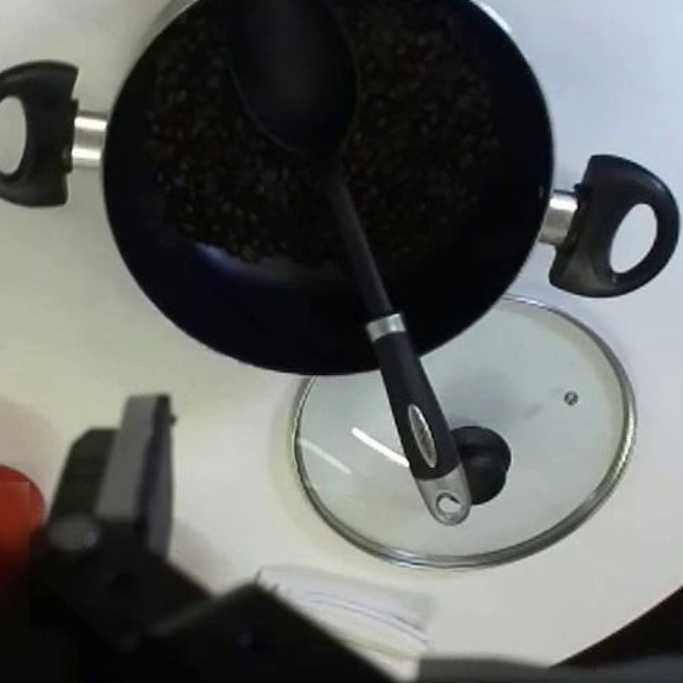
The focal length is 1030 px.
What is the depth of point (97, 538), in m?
0.115
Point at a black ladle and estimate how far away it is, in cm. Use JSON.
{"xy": [360, 246], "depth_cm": 59.2}
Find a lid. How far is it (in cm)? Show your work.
Pixel: (543, 450)
Edge pixels: (313, 509), (630, 382)
Size in the image = √((630 - 313)² + (509 - 382)²) = 341 px
Actual size ≈ 24.8 cm
Depth = focal length × actual size / size in the image = 1030 × 24.8 / 341 = 74.9 cm
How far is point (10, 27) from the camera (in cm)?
61.9
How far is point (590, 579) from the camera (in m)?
0.815
